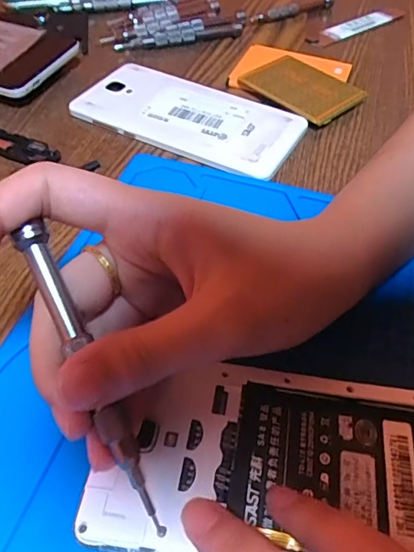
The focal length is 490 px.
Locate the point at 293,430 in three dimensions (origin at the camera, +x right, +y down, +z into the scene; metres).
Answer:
(0.032, 0.057, 0.180)

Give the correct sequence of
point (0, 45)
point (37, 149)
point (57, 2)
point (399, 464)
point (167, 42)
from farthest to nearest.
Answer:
point (57, 2), point (167, 42), point (0, 45), point (37, 149), point (399, 464)

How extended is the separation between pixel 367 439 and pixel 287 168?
6.64 inches

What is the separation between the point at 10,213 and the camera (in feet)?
0.478

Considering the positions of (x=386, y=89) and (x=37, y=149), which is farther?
(x=386, y=89)

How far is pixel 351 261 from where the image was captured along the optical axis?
6.81 inches

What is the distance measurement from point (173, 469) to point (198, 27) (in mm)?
354

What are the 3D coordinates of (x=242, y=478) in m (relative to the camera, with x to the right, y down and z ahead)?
(0.012, 0.069, 0.168)

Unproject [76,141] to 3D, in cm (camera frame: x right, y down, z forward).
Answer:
(-8.0, -8.4, 30.4)

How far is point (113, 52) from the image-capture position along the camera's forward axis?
15.03 inches

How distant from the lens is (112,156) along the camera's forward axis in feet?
0.965

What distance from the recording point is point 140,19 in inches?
15.83

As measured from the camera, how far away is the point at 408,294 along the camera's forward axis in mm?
228

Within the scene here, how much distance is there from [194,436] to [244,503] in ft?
0.090

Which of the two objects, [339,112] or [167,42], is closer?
[339,112]

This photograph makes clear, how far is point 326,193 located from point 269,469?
15.9cm

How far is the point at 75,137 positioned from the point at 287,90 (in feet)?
0.481

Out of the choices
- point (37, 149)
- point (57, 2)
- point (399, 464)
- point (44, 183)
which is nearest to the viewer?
point (44, 183)

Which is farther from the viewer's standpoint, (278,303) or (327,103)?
(327,103)

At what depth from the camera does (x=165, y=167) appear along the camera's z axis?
0.931ft

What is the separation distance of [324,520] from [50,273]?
112 mm

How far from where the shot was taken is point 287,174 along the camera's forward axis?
288 millimetres

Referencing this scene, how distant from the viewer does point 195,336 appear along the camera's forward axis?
14.6 cm
